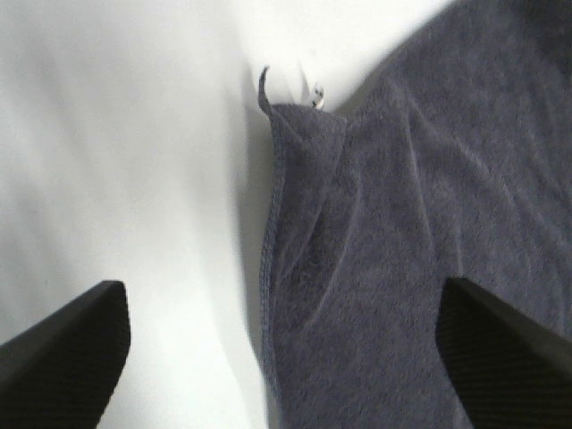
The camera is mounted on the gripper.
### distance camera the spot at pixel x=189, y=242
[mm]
approx. 224 mm

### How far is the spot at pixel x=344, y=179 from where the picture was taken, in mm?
approx. 233 mm

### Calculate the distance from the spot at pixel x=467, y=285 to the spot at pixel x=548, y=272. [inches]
approx. 11.1 in

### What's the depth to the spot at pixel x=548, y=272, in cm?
approx. 34.3 cm

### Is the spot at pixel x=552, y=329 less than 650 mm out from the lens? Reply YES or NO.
YES

